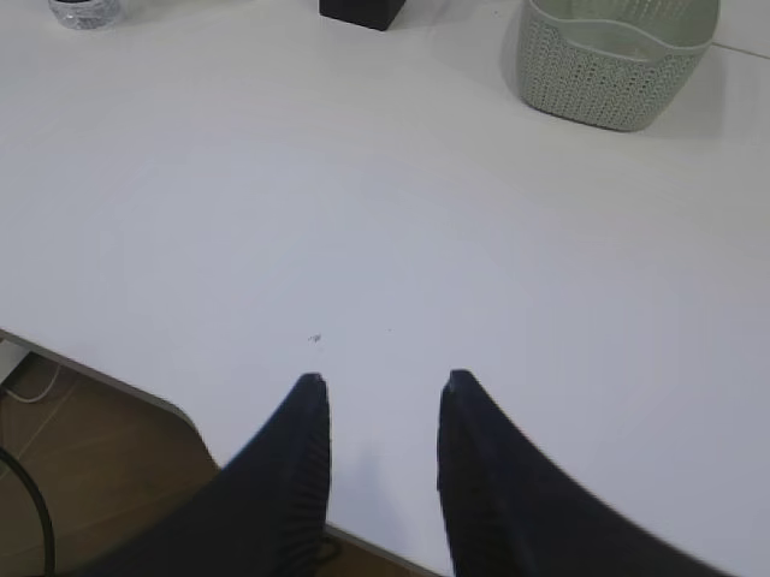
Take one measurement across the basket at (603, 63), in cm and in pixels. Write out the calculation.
Actual size: about 13.9 cm
Edges: (517, 65), (696, 65)
Size in pixels = 696 - 517 = 179 px
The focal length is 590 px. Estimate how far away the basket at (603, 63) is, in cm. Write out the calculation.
Depth = focal length * actual size / size in pixels = 590 * 13.9 / 179 = 45.8 cm
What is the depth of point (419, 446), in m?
0.34
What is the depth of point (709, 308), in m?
0.41
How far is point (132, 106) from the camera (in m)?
0.50
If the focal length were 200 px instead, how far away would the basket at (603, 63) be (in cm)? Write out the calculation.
Depth = focal length * actual size / size in pixels = 200 * 13.9 / 179 = 15.5 cm
